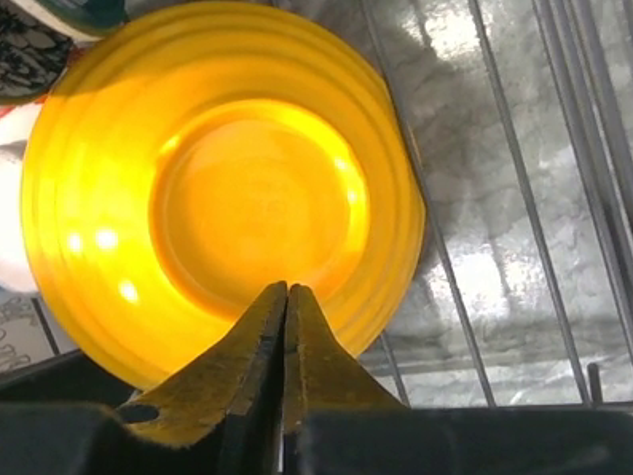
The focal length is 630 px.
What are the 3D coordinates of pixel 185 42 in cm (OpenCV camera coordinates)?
(-3.4, -5.1, 16.3)

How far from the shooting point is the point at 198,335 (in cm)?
16.5

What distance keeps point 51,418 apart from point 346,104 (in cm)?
14.7

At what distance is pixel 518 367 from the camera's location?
0.733 ft

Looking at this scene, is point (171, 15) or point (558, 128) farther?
point (558, 128)

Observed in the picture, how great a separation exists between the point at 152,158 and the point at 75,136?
23mm

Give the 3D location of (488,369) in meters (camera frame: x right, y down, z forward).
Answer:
(0.062, 0.048, 0.229)

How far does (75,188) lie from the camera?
0.164m

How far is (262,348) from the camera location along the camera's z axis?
105mm

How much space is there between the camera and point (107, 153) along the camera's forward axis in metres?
0.161

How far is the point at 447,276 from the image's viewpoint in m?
0.223

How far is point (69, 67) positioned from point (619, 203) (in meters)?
0.167

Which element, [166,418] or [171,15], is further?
[171,15]

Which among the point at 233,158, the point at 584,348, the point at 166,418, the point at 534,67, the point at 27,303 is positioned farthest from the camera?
the point at 27,303

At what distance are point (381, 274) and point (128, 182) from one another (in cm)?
7.4

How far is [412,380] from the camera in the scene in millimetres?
246

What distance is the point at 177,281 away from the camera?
6.35 inches

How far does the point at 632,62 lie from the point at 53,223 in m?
0.167

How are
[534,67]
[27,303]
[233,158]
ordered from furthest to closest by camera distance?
[27,303] → [534,67] → [233,158]

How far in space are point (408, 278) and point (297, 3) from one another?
10.4 cm

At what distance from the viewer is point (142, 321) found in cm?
16.7

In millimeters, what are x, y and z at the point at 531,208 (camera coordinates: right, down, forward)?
(70, -10, 204)
